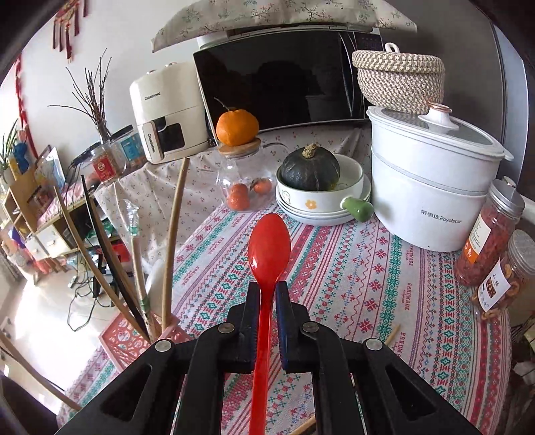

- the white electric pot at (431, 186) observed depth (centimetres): 18.1
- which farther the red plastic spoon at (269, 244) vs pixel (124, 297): pixel (124, 297)
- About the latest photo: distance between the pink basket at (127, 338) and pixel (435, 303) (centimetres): 36.3
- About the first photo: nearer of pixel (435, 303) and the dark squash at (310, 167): pixel (435, 303)
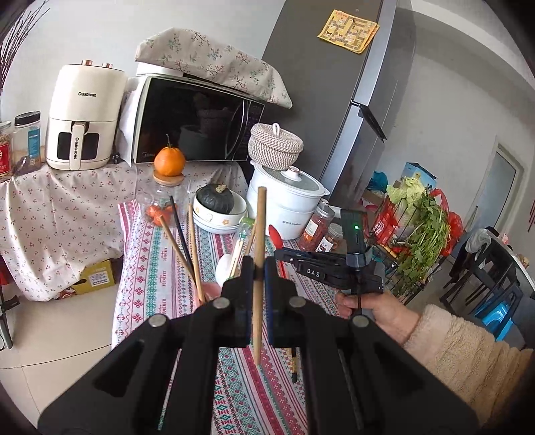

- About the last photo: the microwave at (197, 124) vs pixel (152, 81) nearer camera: pixel (152, 81)
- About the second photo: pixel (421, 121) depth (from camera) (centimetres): 197.6
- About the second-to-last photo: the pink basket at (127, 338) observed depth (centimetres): 16.1
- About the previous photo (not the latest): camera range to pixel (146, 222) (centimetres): 61.9
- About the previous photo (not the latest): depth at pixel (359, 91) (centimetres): 36.5
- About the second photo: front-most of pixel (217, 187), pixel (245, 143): pixel (217, 187)
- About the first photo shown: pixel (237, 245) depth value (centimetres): 33.9
